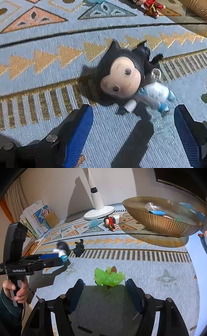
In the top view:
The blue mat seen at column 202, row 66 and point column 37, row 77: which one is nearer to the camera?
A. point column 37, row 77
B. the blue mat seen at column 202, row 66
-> A.
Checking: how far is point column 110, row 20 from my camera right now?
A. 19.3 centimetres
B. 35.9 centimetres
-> A.
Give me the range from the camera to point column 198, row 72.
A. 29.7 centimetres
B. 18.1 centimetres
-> B.
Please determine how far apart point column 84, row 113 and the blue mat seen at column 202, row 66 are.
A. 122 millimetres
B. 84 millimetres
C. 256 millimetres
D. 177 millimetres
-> D.
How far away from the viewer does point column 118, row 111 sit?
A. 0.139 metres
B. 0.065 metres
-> A.
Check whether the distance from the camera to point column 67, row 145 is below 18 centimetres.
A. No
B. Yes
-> B.
